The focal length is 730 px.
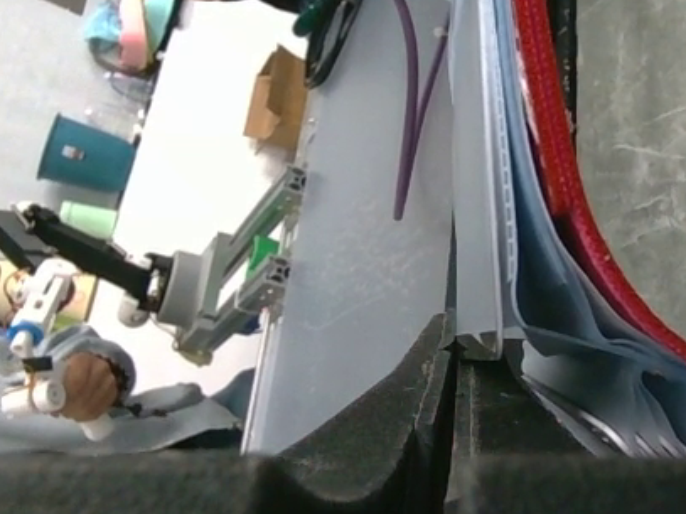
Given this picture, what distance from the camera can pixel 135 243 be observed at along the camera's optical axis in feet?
8.839

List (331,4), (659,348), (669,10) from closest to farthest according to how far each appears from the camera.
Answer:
1. (659,348)
2. (669,10)
3. (331,4)

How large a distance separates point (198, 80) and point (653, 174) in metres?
2.890

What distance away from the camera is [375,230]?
63.5cm

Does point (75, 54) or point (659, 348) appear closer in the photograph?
point (659, 348)

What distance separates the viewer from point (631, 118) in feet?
1.114

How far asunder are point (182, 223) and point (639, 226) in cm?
256.3

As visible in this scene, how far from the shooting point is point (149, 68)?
3.146m

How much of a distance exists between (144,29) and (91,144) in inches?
23.07

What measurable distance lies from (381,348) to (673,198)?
0.289 meters

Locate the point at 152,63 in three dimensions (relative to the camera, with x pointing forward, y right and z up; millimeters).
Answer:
(3141, -749, 787)

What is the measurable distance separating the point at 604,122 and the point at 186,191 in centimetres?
257.8

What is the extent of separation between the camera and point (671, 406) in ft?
0.433

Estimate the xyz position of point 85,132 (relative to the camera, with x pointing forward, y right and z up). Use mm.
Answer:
(2772, -881, 440)

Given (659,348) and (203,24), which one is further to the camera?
(203,24)

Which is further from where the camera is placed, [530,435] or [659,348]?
[659,348]

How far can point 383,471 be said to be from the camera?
0.071 m

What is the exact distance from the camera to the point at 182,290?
1.111m

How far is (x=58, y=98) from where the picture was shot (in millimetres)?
2969

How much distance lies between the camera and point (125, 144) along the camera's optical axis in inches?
112.07

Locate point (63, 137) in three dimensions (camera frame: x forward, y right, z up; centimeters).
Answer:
(273.4, -93.9, 41.4)

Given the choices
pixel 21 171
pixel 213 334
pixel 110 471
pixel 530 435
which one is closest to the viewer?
pixel 110 471

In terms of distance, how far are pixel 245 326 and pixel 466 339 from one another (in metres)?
0.932
